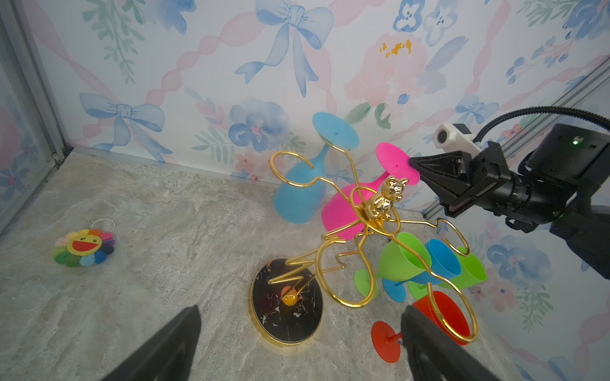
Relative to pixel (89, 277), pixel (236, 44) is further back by 68 mm.
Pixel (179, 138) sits 511 mm from the camera.
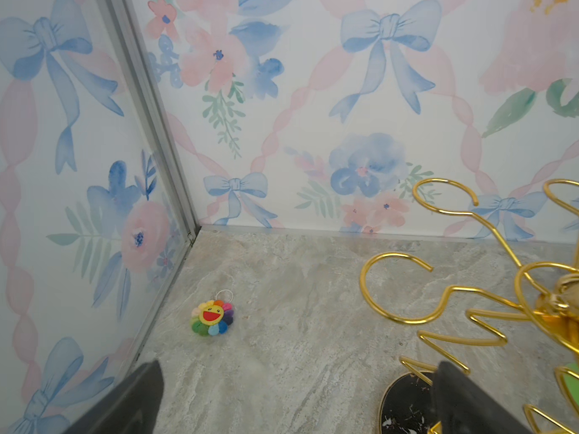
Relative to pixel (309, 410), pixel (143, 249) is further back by 152 mm.
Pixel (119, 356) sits 483 mm from the camera.
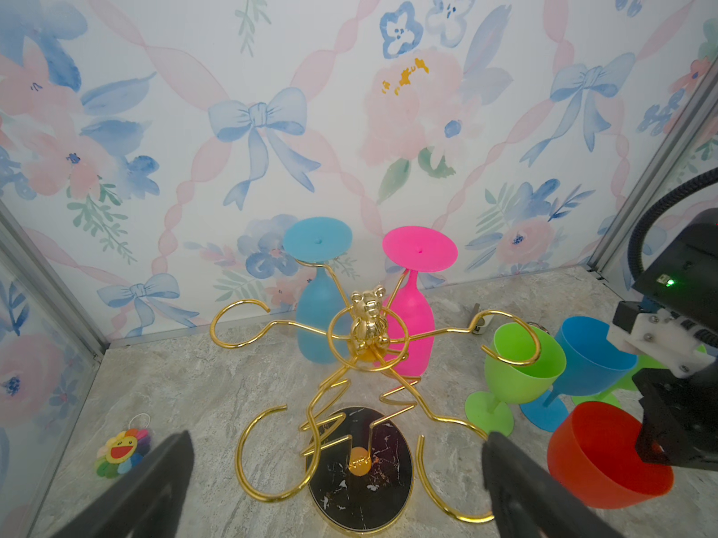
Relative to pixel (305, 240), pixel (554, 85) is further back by 218 mm.
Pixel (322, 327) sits 367 mm from the camera.
